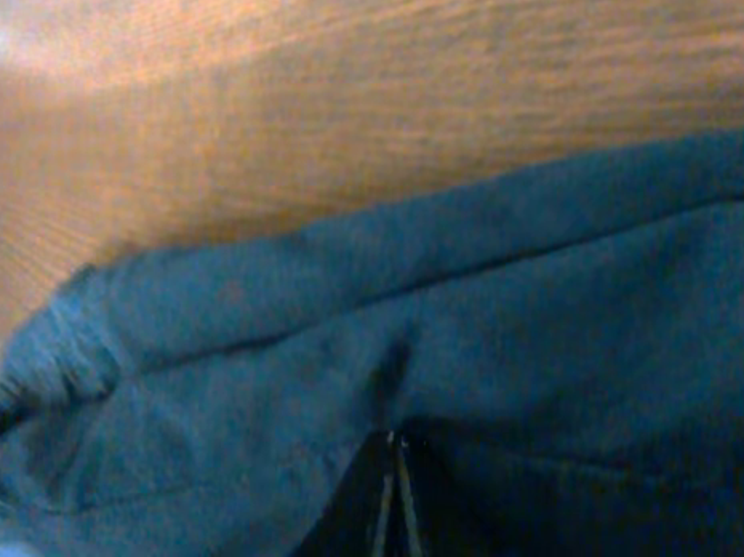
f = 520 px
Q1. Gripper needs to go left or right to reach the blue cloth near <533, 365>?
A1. Right, no doubt.

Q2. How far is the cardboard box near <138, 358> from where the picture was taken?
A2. I don't see the cardboard box anywhere in the frame.

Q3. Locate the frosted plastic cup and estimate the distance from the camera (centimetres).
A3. I can't spot any frosted plastic cup.

